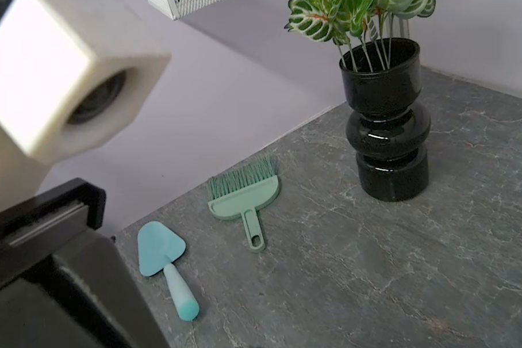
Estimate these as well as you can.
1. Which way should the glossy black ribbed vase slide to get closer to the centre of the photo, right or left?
Left
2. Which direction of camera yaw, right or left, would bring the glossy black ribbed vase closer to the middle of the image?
Right
